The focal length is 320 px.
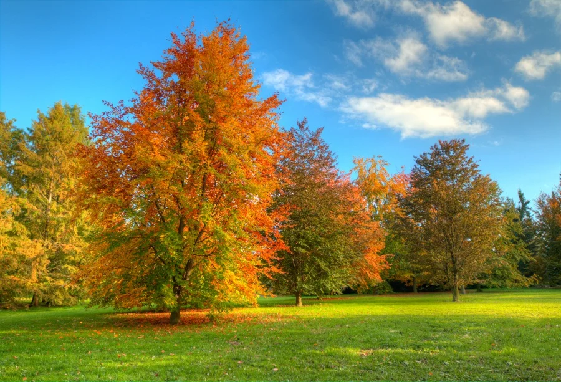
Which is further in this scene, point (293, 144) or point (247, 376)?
point (293, 144)

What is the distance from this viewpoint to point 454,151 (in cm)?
2552

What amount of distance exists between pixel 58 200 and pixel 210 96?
23326 mm

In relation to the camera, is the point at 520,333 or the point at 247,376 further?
the point at 520,333

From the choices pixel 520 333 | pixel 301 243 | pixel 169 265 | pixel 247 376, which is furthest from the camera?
pixel 301 243

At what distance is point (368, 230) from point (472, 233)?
836 centimetres

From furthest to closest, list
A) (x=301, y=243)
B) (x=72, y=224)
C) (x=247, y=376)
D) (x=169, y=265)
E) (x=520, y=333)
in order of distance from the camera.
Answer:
(x=72, y=224), (x=301, y=243), (x=169, y=265), (x=520, y=333), (x=247, y=376)

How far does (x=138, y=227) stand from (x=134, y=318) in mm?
5789

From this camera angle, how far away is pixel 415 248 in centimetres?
2530

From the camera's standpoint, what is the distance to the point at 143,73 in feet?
46.8

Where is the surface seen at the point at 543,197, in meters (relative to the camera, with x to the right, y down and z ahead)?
(37.67, 0.98, 46.47)

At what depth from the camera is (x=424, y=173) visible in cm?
2673

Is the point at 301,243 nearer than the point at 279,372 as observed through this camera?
No

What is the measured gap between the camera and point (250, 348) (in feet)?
27.6

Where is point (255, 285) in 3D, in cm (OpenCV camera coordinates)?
(-109, 411, 1405)

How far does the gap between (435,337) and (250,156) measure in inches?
365

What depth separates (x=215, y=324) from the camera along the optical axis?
43.2 feet

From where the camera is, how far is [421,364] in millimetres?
6930

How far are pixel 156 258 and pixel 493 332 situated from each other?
12.2 metres

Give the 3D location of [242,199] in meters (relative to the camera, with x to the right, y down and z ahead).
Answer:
(-1.56, 0.36, 13.20)

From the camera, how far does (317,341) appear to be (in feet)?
29.8

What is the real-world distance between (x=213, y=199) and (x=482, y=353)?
34.2 feet

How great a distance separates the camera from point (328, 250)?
22.8 meters
